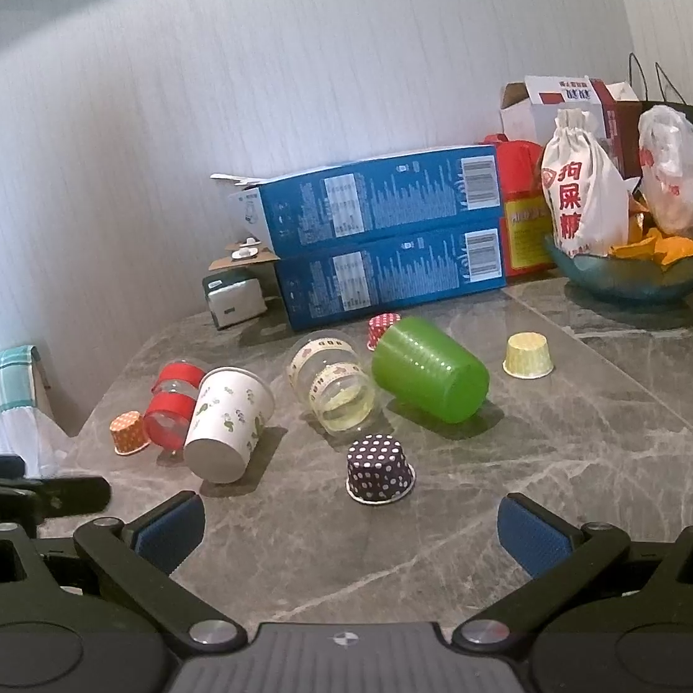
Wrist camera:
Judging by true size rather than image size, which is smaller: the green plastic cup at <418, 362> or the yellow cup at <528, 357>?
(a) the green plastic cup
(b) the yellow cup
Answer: b
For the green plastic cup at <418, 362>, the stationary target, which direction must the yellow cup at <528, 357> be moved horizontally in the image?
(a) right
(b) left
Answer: b
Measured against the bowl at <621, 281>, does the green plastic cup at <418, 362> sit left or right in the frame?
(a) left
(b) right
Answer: a
